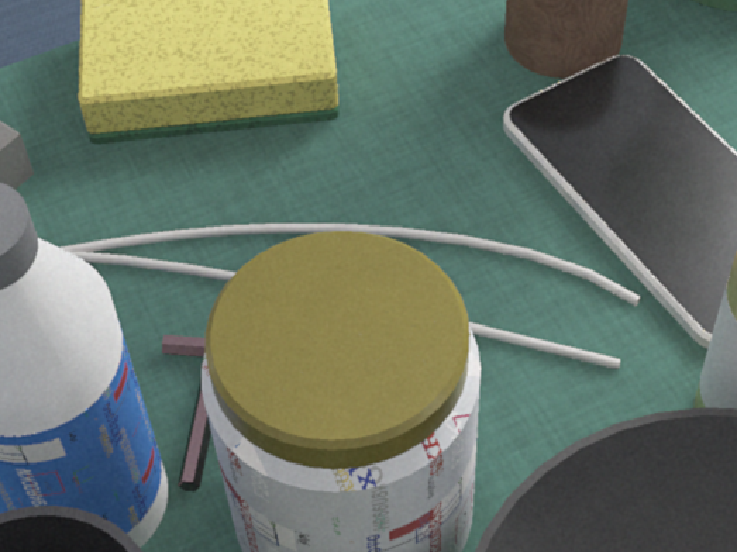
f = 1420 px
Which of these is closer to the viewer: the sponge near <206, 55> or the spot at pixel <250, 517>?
Going with the spot at pixel <250, 517>.

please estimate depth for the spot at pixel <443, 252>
Roughly 0.569 meters from the viewpoint.

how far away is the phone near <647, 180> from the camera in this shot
Estimated at 0.577 meters.

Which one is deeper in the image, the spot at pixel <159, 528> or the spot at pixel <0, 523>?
I'd go with the spot at pixel <159, 528>.

